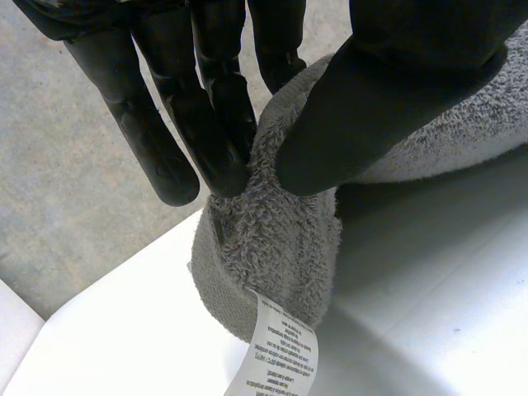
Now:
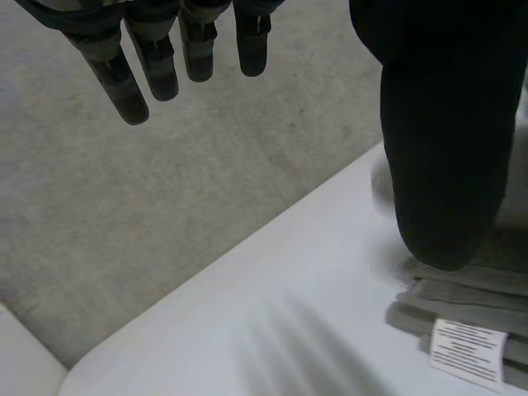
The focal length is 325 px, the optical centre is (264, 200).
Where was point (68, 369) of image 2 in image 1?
[44, 319]
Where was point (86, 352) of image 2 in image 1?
[64, 302]
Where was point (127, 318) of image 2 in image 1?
[107, 267]
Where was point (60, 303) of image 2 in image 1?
[34, 250]
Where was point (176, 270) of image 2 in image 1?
[157, 218]
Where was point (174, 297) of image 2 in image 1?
[156, 245]
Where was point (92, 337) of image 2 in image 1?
[70, 286]
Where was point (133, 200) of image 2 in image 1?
[110, 143]
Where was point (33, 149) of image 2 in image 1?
out of view
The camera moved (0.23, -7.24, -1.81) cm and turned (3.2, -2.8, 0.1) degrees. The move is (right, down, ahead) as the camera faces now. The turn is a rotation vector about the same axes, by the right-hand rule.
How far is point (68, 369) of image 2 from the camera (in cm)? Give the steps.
In image 1: (44, 319)
Lens distortion: small
With the camera's turn undone = (44, 319) rotated by (-3.2, 2.8, -0.1) degrees = (62, 336)
Disparity in y = 336 − 369 = -33 px
Pixels from centre = 336 − 200 = 136 px
Depth = (focal length × move down − pixels from centre × move ahead) / disparity = (325 × (-7.24) − 136 × (-1.81)) / (-33) = (-2353 − (-246.16)) / (-33) = -2106.84 / (-33) = 63.8 cm
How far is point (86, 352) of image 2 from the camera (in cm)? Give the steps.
In image 1: (64, 302)
Lens distortion: small
With the camera's turn undone = (64, 302) rotated by (-3.2, 2.8, -0.1) degrees = (82, 319)
Disparity in y = 319 − 352 = -33 px
Pixels from centre = 319 − 200 = 119 px
Depth = (focal length × move down − pixels from centre × move ahead) / disparity = (325 × (-7.24) − 119 × (-1.81)) / (-33) = (-2353 − (-215.39)) / (-33) = -2137.61 / (-33) = 64.8 cm
